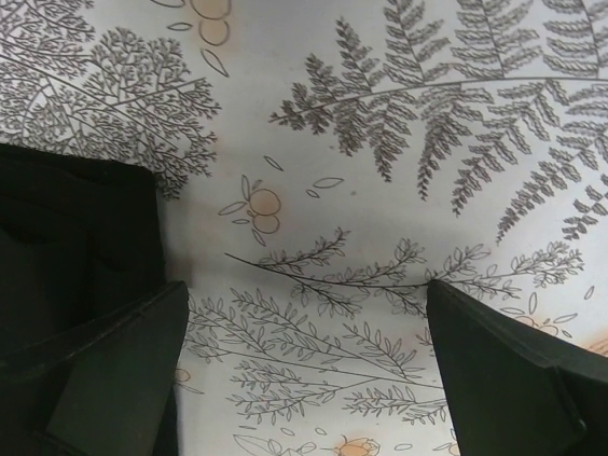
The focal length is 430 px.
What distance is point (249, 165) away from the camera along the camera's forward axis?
13.4 cm

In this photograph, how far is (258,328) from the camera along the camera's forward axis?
166 mm

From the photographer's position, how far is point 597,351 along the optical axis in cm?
15.8

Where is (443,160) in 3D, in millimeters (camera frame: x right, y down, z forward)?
(42, -20, 127)

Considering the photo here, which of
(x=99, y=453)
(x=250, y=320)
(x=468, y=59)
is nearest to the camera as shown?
(x=99, y=453)

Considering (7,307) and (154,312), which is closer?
(154,312)

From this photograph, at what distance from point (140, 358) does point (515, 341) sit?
3.52 inches

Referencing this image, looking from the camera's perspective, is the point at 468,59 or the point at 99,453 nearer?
the point at 99,453

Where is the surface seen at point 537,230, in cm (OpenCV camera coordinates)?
(7.6, 0.1, 13.6)

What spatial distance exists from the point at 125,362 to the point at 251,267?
61mm

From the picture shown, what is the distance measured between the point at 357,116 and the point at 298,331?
0.086 meters

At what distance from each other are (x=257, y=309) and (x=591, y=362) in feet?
0.365

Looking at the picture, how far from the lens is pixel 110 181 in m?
0.137

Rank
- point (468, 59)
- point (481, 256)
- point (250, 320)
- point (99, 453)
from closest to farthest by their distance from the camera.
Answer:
point (99, 453), point (468, 59), point (481, 256), point (250, 320)

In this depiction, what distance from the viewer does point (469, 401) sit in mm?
108

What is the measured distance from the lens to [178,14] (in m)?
0.115

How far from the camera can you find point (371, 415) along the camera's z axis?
18.6 cm

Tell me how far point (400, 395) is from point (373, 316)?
4.5cm

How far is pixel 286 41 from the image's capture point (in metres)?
0.115

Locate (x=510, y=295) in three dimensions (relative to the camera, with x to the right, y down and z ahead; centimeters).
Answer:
(7.4, 2.4, 14.9)

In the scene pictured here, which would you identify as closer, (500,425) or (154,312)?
(500,425)

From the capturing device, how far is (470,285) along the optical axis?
5.84 inches
